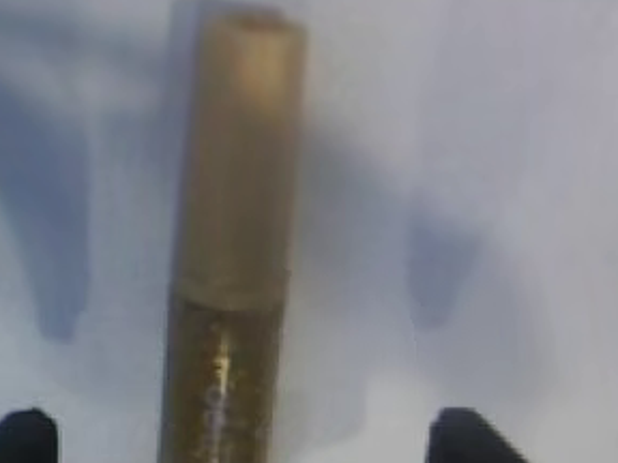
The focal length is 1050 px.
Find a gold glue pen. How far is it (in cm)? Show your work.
Position in the image: (228, 296)
Edges: (166, 380), (273, 391)
Size in the image = √((273 − 166)² + (391 − 380)²) = 108 px
Real size ≈ 1.3 cm
Distance from the camera = focal length × real size ÷ size in the image = 1050 × 1.3 ÷ 108 = 12.6 cm
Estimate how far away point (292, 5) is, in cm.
11.8
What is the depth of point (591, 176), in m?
0.127
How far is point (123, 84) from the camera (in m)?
0.121
